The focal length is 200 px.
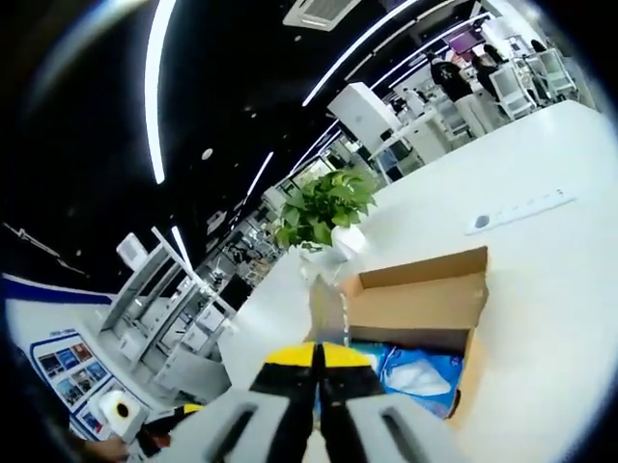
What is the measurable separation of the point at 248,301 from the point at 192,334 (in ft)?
3.428

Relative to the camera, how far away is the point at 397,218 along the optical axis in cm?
67.4

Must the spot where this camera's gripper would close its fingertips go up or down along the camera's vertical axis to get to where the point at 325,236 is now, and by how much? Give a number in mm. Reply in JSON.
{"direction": "up", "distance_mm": 86}

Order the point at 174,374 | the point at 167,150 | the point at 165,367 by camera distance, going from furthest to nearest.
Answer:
the point at 167,150, the point at 165,367, the point at 174,374

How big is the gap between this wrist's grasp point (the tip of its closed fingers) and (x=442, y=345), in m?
0.149

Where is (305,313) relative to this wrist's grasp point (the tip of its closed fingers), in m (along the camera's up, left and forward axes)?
(-0.161, 0.050, 0.524)

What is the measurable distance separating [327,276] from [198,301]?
4.607 m

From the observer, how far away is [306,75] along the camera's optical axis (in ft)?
9.013

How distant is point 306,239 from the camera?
26.47 inches

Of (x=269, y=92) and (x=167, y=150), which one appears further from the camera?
(x=269, y=92)

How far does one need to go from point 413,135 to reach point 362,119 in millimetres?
2802

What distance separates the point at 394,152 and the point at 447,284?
451.0 cm

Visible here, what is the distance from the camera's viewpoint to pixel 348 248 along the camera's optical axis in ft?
2.267

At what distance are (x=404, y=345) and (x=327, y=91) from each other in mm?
5625

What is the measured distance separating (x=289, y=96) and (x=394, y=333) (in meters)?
4.179

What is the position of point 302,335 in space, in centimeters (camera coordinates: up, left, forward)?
(-25.2, 4.3, 55.0)

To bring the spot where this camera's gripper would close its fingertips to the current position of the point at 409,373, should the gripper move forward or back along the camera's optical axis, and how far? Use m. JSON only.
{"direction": "forward", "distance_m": 0.055}

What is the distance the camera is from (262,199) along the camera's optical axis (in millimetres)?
6308

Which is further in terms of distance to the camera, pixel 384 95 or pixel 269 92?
pixel 384 95

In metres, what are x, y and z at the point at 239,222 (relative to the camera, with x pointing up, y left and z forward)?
(0.843, 2.547, 6.330)

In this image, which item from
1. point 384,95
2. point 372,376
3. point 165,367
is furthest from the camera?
point 384,95

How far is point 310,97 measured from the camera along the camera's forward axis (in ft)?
11.280

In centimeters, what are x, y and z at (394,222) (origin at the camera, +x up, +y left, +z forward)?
(8.9, -26.7, 66.8)

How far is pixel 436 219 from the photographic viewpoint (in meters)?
0.476

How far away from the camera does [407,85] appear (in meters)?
4.026

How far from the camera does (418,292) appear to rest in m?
0.308

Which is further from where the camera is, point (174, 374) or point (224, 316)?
point (224, 316)
